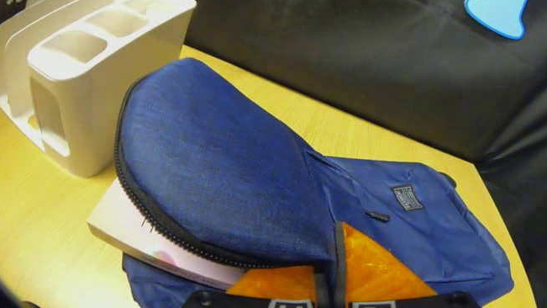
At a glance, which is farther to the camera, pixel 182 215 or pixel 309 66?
pixel 309 66

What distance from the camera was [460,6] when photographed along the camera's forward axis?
357 mm

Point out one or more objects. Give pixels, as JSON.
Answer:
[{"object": "bookshelf", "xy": [82, 55]}, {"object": "pale book", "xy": [133, 224]}]

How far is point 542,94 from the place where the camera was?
1.288 feet

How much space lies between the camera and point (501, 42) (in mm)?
367

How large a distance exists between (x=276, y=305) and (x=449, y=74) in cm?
59.2

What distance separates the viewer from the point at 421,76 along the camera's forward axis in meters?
0.487

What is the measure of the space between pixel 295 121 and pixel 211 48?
315mm

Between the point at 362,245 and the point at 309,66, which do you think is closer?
the point at 362,245

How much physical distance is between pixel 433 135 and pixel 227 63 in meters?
0.552

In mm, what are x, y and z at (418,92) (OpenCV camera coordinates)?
(319, -148, 515)

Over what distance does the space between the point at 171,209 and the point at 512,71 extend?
26.72 inches

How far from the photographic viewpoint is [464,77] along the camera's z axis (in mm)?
453

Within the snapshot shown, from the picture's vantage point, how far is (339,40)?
49.8cm

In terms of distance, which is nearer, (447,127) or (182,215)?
(182,215)

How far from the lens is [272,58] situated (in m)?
0.574

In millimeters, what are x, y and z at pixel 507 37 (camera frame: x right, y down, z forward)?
(486, -267, 353)

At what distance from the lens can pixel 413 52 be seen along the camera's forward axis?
1.509 ft
